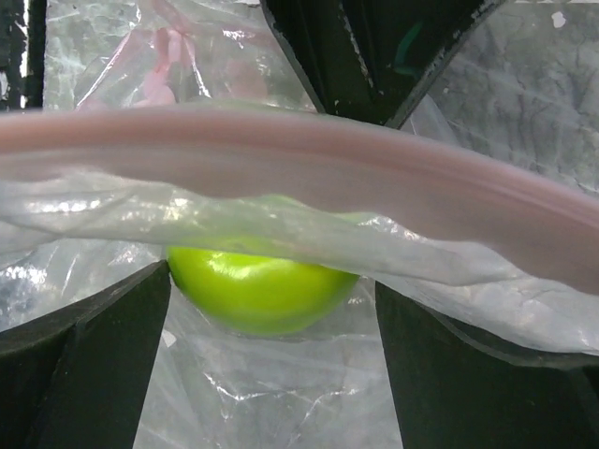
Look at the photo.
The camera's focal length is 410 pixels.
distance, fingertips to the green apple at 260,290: 0.3 inches.
